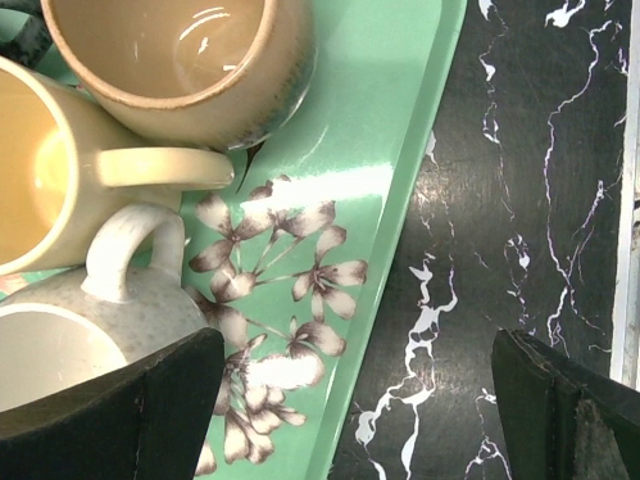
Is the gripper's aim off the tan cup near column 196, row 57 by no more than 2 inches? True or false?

False

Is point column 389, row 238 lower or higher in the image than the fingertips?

Higher

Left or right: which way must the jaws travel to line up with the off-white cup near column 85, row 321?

Left

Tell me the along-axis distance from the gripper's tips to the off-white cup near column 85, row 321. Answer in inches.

1.1 inches

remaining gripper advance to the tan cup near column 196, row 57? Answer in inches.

6.7 inches

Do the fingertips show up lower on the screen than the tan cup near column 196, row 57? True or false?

True

